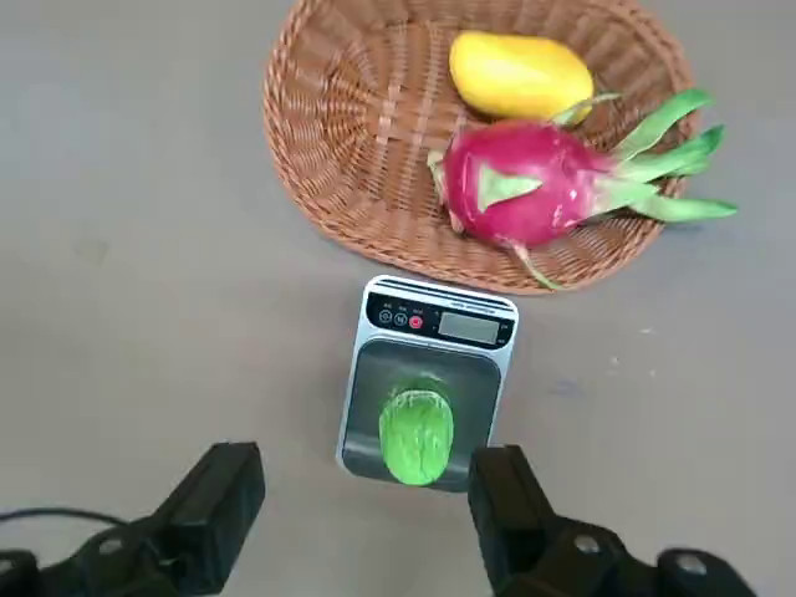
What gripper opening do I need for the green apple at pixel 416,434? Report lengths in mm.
I'd say 63 millimeters.

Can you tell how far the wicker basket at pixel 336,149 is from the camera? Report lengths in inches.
I'd say 17.4 inches.

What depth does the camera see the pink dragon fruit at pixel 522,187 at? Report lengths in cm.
Close to 32.2 centimeters.

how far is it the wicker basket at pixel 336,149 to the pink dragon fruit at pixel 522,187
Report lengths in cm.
Estimated: 19.7 centimeters.

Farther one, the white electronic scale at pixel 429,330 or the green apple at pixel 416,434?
The white electronic scale, by depth.

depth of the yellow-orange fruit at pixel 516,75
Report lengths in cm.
It's roughly 37.1 centimeters from the lens.

